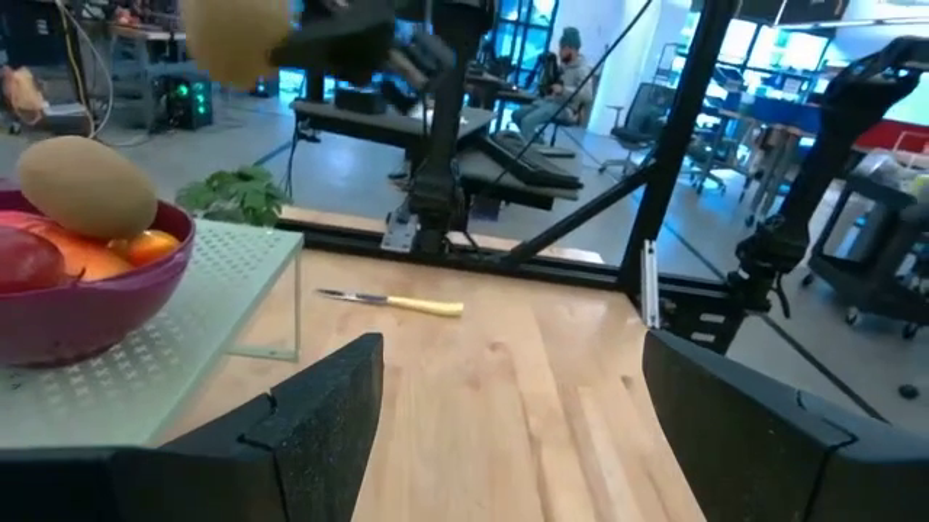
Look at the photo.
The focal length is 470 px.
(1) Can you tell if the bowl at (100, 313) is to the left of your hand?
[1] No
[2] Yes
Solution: [2]
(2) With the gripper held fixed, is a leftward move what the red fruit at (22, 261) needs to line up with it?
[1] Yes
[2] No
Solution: [2]
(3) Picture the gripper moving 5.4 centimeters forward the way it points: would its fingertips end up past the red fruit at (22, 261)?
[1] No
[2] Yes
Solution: [1]
